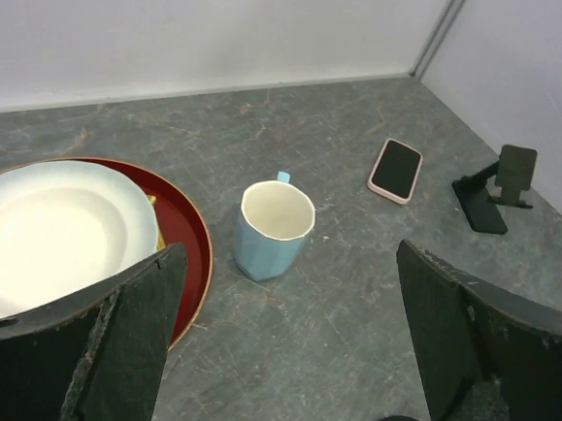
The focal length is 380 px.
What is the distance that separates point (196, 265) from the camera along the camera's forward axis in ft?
1.54

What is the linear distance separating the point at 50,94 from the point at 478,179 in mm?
720

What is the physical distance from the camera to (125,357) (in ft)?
0.33

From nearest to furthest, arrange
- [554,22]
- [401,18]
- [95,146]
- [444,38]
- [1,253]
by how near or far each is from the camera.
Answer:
[1,253], [95,146], [554,22], [401,18], [444,38]

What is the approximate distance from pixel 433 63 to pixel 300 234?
738 millimetres

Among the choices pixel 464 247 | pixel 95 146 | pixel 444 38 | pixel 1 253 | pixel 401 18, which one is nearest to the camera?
pixel 1 253

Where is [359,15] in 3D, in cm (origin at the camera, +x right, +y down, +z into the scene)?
(16.0, -39.9, 75.9)

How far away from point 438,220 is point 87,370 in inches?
24.46

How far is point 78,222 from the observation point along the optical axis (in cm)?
41.7

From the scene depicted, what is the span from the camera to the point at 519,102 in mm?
773

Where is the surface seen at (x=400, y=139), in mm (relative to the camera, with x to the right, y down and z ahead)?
(238, -142, 745)

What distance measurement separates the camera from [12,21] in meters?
0.51

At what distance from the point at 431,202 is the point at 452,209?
0.04 m

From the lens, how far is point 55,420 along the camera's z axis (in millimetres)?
74

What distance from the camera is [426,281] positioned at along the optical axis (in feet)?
0.38

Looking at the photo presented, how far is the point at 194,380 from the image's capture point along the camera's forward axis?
392 millimetres

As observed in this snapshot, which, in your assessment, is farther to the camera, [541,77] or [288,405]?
[541,77]

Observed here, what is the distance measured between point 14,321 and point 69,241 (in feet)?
1.21

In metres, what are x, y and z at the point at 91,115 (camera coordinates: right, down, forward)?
(-0.291, -0.146, 0.592)

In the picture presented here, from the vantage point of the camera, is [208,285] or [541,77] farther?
[541,77]

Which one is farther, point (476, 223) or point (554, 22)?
point (554, 22)

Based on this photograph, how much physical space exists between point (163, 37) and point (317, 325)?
0.50 metres

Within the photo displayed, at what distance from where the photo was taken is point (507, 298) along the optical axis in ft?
0.29
